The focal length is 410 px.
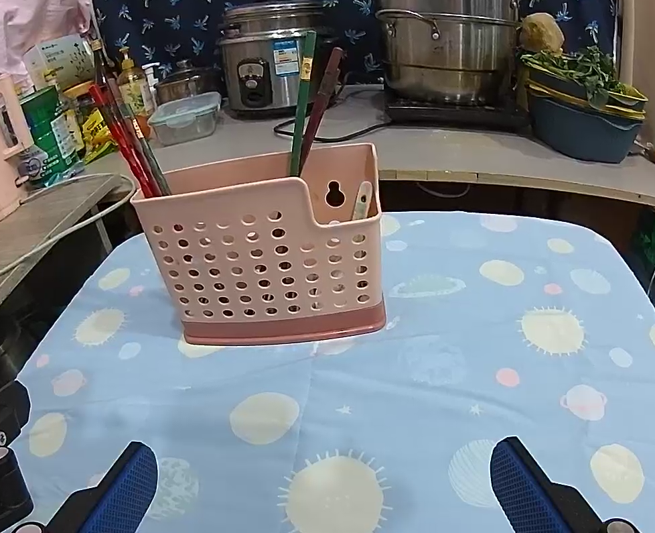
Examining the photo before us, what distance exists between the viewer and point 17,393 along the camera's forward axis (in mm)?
128

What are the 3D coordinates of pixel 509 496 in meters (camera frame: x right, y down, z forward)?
(0.044, 0.053, 0.081)

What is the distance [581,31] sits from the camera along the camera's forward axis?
764 millimetres

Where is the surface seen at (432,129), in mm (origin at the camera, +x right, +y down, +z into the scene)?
(191, -256, 721)

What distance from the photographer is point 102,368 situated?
346 millimetres

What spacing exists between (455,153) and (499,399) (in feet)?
1.473

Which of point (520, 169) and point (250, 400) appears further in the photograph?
point (520, 169)

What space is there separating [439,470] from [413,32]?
686 millimetres

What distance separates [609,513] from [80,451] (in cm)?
39.5

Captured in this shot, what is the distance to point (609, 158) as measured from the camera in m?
0.601

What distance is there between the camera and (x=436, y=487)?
22.6 cm

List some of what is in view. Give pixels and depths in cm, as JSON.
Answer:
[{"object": "rice cooker", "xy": [266, 58], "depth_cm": 75.9}, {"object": "stacked steel steamer", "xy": [447, 25], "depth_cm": 60.7}, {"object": "blue planet-print cloth", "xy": [390, 417], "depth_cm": 27.4}, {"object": "pale handle", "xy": [363, 202], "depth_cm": 33.9}]

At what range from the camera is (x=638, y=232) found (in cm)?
70.4

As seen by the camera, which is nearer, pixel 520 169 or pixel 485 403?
pixel 485 403

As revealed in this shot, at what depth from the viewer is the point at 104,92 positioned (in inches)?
10.96

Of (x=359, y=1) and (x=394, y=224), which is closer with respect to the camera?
(x=394, y=224)

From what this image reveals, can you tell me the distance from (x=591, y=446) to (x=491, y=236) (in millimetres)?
283

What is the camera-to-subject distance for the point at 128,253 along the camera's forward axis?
0.525m
